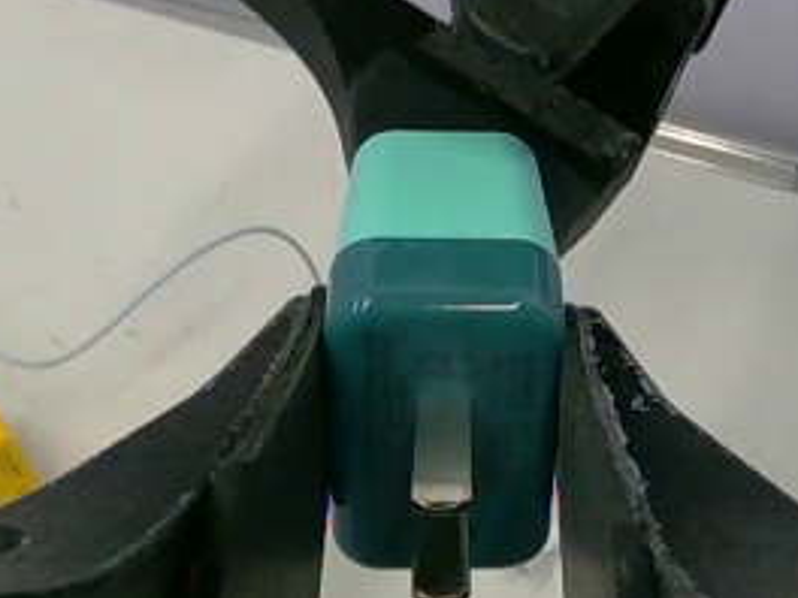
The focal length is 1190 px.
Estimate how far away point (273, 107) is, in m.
0.764
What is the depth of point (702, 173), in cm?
73.4
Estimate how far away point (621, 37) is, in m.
0.230
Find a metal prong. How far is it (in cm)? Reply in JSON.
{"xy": [439, 451], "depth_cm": 9.6}
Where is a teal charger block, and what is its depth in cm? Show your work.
Position in the image: (448, 300)
Edge pixels: (327, 350), (560, 350)
Size in the image = 560 - 327 = 233 px
True size: about 2.5 cm
Distance from the camera = focal length * true size / size in the image = 1190 * 2.5 / 233 = 12.8 cm
